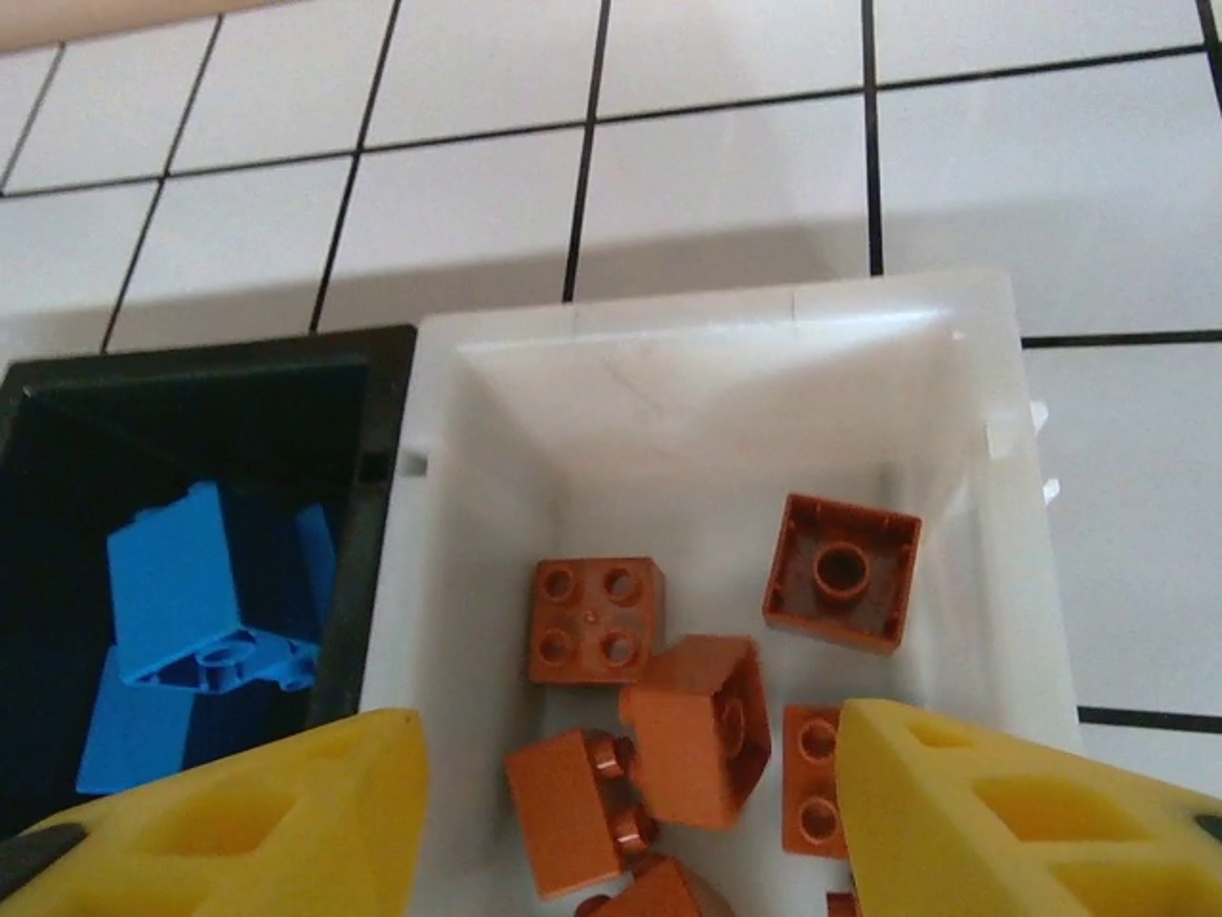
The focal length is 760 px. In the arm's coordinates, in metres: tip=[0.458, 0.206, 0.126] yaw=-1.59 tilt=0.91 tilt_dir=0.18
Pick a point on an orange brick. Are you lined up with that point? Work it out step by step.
Orange brick: pixel (583, 822)
Spot straight below the gripper: (713, 769)
Error right in the image ≈ -0.029 m
Error up in the image ≈ -0.011 m
Image right, in the arm's axes = (cos(yaw), sin(yaw)) = (cos(-1.59), sin(-1.59)) = (-0.019, -1.000)
Image up, in the arm's axes = (-sin(yaw), cos(yaw)) = (1.000, -0.019)
Move = error right · image right + error up · image up = -0.029 · (-0.019, -1.000) + (-0.011) · (1.000, -0.019) = (-0.010, 0.029) m
Target = tip + move = (0.458, 0.206) + (-0.010, 0.029) = (0.448, 0.235) m
Length of the move = √((-0.010)² + 0.029²) = 0.031 m
Lined up (within 0.02 m)? 0.031 ≥ 0.02, so no
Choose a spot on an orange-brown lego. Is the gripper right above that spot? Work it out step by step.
Orange-brown lego: pixel (842, 562)
Spot straight below the gripper: (713, 769)
Error right in the image ≈ 0.033 m
Error up in the image ≈ 0.047 m
Image right, in the arm's axes = (cos(yaw), sin(yaw)) = (cos(-1.59), sin(-1.59)) = (-0.019, -1.000)
Image up, in the arm's axes = (-sin(yaw), cos(yaw)) = (1.000, -0.019)
Move = error right · image right + error up · image up = 0.033 · (-0.019, -1.000) + 0.047 · (1.000, -0.019) = (0.046, -0.034) m
Target = tip + move = (0.458, 0.206) + (0.046, -0.034) = (0.504, 0.172) m
Length of the move = √(0.046² + (-0.034)²) = 0.057 m
Lined up (within 0.02 m)? 0.057 ≥ 0.02, so no
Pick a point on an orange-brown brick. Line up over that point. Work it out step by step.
Orange-brown brick: pixel (694, 711)
Spot straight below the gripper: (713, 769)
Error right in the image ≈ -0.002 m
Error up in the image ≈ 0.011 m
Image right, in the arm's axes = (cos(yaw), sin(yaw)) = (cos(-1.59), sin(-1.59)) = (-0.019, -1.000)
Image up, in the arm's axes = (-sin(yaw), cos(yaw)) = (1.000, -0.019)
Move = error right · image right + error up · image up = -0.002 · (-0.019, -1.000) + 0.011 · (1.000, -0.019) = (0.011, 0.002) m
Target = tip + move = (0.458, 0.206) + (0.011, 0.002) = (0.469, 0.208) m
Length of the move = √(0.011² + 0.002²) = 0.011 m
Already lined up (within 0.02 m)? 0.011 < 0.02, so yes
